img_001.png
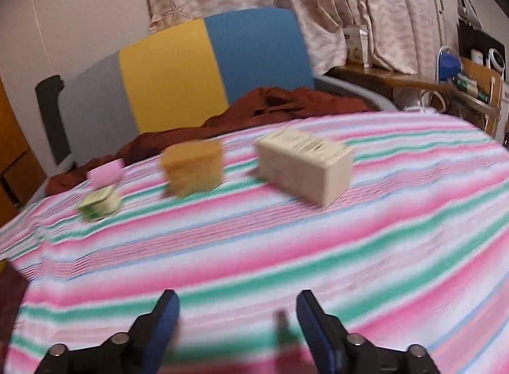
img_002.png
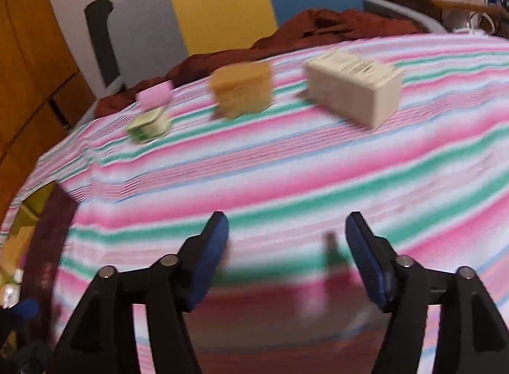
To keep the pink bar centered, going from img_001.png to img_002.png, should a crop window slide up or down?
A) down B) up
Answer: B
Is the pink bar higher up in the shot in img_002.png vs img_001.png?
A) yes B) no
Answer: A
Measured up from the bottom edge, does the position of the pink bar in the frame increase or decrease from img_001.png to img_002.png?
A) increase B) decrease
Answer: A
